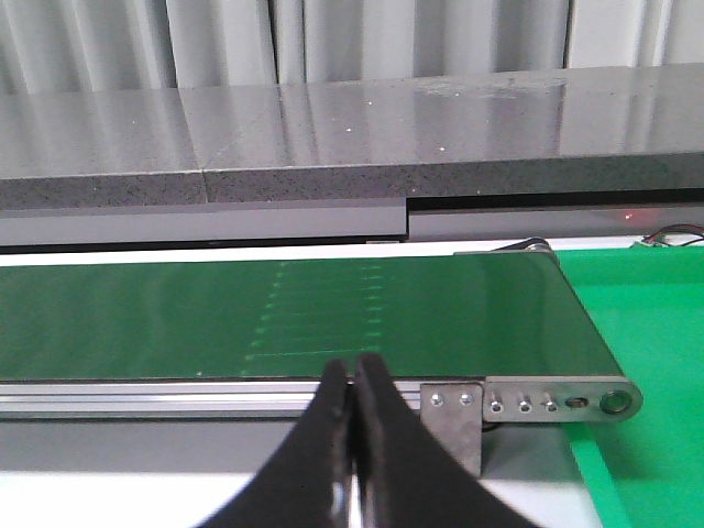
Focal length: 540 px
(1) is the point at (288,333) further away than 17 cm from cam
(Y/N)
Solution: Y.
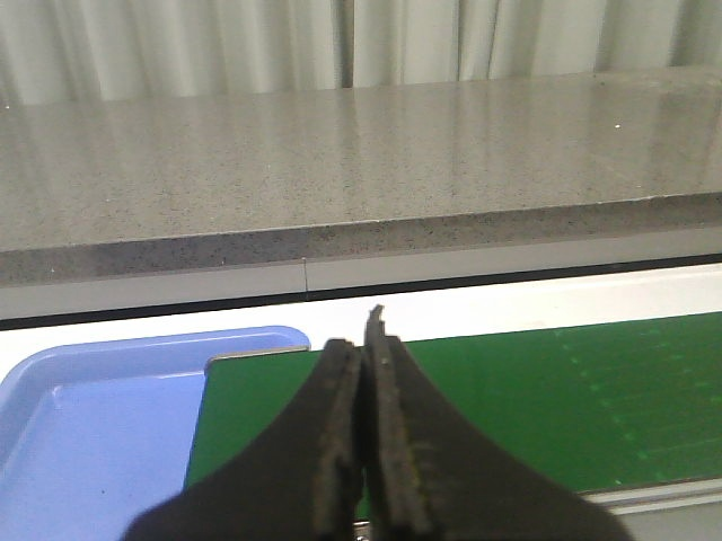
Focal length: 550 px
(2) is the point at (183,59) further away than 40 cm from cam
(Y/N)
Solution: Y.
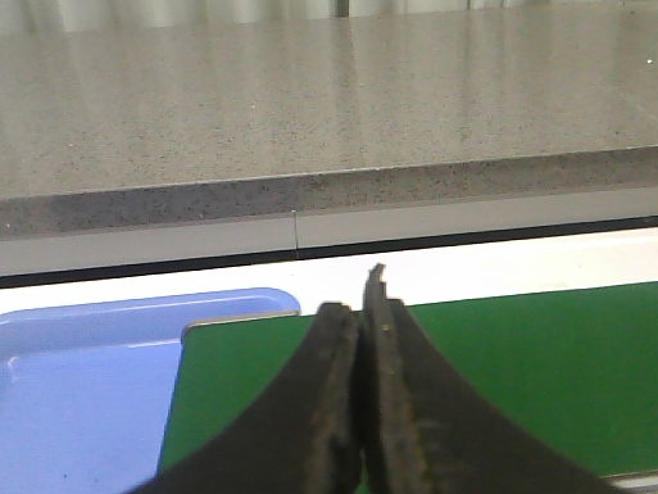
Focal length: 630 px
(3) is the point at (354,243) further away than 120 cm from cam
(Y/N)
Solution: N.
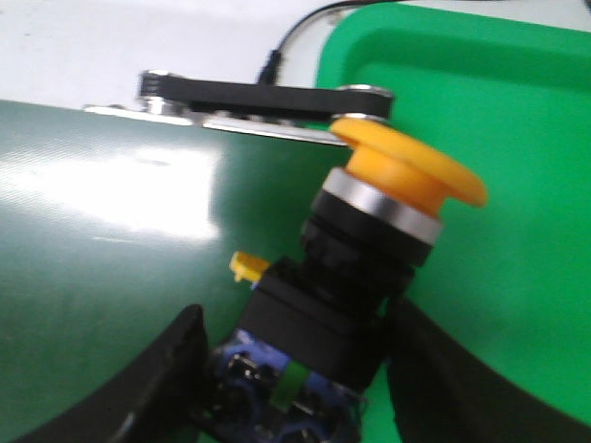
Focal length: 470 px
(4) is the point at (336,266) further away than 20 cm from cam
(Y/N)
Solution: N.
